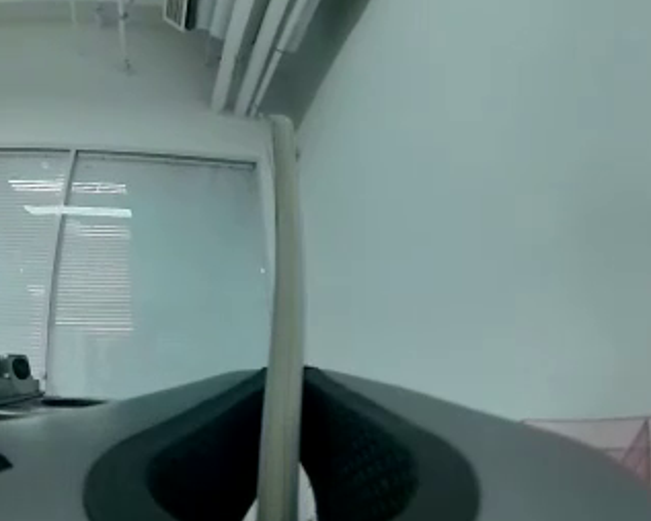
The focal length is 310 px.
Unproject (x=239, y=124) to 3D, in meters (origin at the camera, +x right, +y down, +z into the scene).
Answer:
(-0.542, -0.871, 1.809)

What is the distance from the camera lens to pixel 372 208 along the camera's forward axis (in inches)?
48.72

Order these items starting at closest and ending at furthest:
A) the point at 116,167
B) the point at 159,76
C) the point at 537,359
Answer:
the point at 537,359 < the point at 116,167 < the point at 159,76

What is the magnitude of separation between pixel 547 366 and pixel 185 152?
5.947 feet

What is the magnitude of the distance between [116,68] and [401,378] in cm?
235.9

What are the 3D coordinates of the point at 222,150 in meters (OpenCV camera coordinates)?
(-0.605, -0.651, 1.701)

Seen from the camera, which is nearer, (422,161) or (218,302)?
(422,161)

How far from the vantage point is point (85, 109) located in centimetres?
137.3

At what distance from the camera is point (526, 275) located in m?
0.705

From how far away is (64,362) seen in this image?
3.502 ft

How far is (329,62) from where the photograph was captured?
61.48 inches

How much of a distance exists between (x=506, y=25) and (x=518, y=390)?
37.46 inches

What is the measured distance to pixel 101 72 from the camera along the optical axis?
1470mm

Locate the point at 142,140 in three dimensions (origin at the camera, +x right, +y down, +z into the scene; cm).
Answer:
(-103.3, -67.2, 149.4)

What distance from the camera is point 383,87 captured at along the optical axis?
45.52 inches

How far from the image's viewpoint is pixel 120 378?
46.01 inches

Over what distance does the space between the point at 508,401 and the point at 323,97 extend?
1635 millimetres

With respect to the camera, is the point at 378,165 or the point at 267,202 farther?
the point at 267,202

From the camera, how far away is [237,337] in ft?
4.794

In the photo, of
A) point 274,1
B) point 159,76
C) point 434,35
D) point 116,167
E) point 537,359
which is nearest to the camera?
point 537,359

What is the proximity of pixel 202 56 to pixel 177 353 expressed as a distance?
199.8cm

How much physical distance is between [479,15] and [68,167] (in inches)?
75.71
